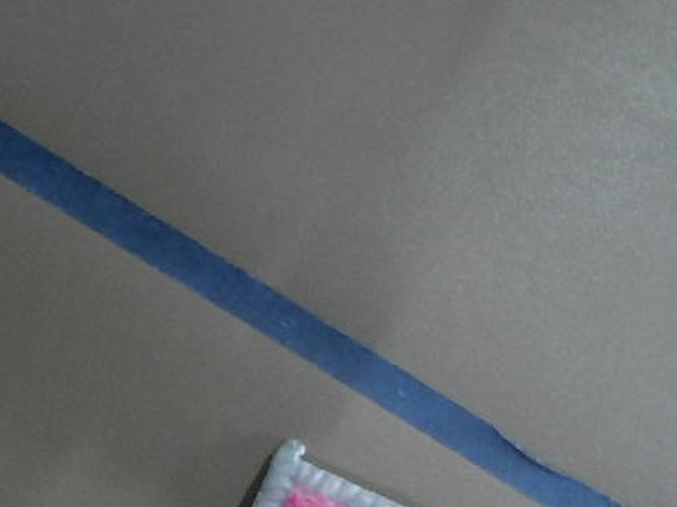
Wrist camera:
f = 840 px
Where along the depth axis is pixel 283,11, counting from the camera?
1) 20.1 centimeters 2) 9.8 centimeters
1)
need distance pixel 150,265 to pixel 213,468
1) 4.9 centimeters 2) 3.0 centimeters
1)
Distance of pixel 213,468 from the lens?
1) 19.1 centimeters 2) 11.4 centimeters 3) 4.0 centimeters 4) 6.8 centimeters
1)
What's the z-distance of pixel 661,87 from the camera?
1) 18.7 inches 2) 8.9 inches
2)
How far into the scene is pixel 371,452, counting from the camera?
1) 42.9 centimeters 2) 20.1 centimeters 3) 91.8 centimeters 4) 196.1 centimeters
2)
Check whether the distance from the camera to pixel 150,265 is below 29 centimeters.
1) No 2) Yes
2)
